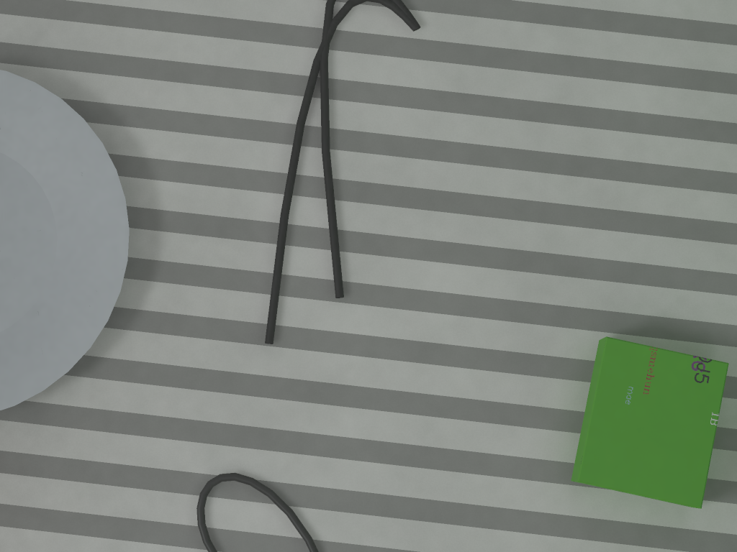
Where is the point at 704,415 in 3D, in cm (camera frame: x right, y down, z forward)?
(19.2, 8.0, 84.0)

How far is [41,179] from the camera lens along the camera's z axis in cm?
88.1

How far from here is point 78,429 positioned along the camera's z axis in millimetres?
867

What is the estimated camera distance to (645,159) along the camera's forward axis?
88.8cm

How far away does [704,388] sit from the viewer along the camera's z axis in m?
0.842

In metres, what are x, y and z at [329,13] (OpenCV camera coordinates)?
(-0.024, -0.160, 0.894)

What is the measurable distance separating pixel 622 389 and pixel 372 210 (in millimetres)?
181

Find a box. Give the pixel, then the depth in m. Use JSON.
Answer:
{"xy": [650, 422], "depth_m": 0.840}

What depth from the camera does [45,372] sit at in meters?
0.855

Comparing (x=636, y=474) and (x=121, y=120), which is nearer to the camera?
(x=636, y=474)

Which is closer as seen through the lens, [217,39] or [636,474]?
[636,474]

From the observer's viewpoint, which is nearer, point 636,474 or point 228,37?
point 636,474

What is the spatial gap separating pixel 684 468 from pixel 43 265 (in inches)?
15.46

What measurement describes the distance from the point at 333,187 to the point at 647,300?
0.199 m

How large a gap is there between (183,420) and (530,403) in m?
0.205

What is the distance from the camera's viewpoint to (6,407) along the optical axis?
851mm

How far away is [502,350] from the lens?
873mm

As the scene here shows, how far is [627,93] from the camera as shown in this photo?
893mm
